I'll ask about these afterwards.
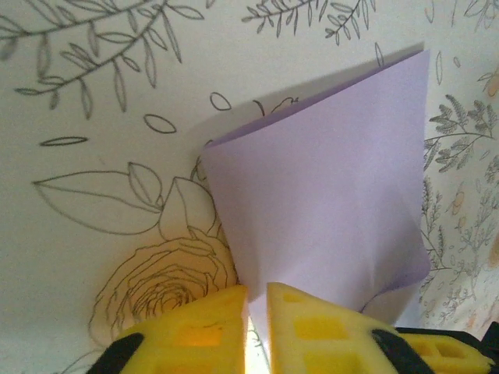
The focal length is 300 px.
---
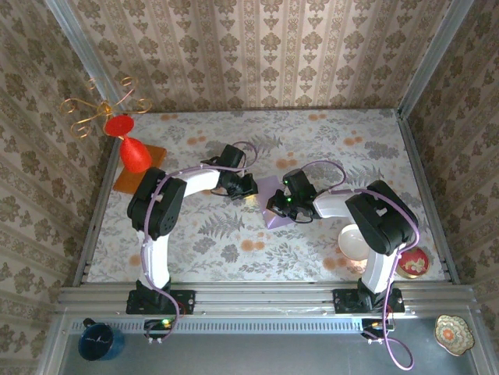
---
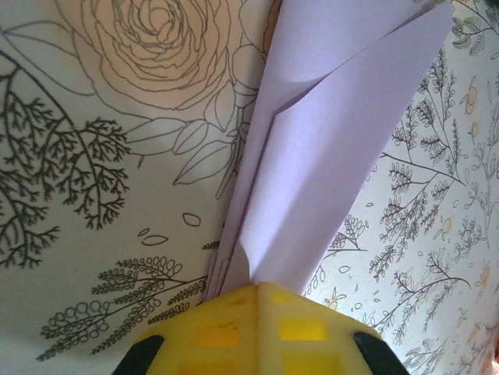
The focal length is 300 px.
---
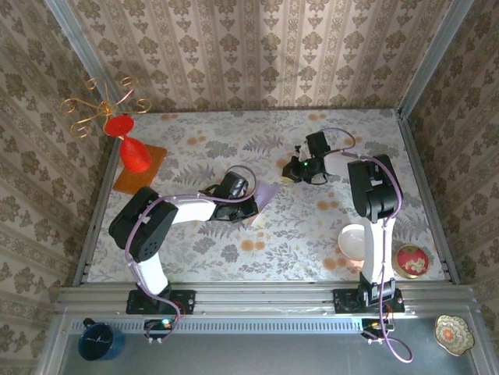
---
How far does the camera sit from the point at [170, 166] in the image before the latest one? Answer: 0.072 m.
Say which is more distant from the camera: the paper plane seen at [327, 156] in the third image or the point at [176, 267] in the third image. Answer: The paper plane seen at [327, 156] in the third image.
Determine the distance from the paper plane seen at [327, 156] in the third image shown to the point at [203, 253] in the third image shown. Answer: 0.051 m.
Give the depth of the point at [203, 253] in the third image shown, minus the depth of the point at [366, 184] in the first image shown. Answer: -0.034 m.
